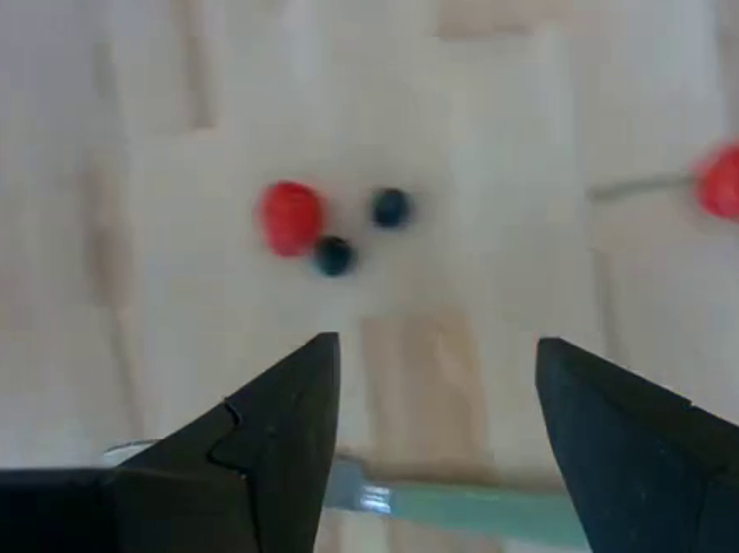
Prompt: A gripper heading camera-left to come level with the red berry seen at (290,208) halts here. Which error is this, overshot or stopped short?
A: overshot
B: stopped short
Response: B

Prompt: Measuring the gap starting at the red berry seen at (290,208) and ending at the gripper, which direction would the ruler point, from the camera's view, left or right?
A: right
B: left
Response: A

